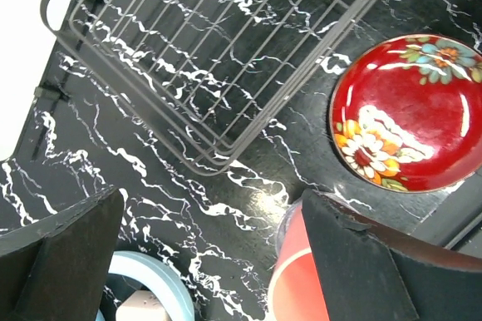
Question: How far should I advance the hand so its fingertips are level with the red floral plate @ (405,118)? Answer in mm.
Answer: approx. 162 mm

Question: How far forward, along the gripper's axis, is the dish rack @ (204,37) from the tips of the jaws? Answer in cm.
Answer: approx. 27.7 cm

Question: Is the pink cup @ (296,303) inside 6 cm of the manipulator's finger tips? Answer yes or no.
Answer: no

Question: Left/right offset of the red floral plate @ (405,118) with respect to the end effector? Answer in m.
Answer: 0.197 m right

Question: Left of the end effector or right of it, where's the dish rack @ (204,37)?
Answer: left

